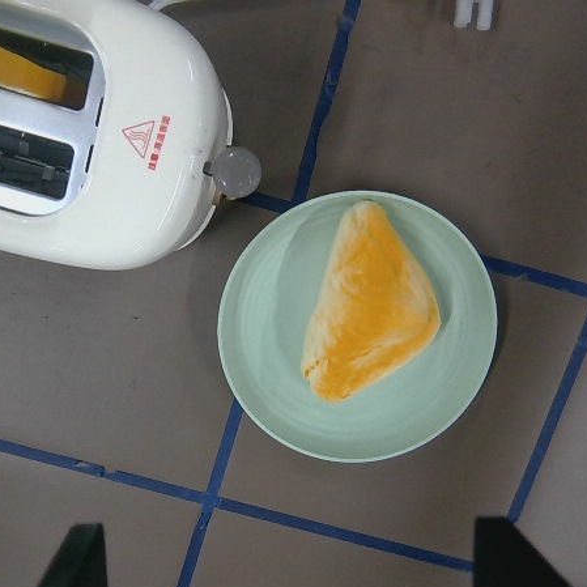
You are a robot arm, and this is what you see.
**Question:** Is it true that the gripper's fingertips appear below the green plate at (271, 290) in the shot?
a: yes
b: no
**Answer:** a

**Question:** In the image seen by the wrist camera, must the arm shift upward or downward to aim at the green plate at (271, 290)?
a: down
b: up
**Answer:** b

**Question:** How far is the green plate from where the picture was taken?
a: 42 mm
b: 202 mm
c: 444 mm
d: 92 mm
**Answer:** c

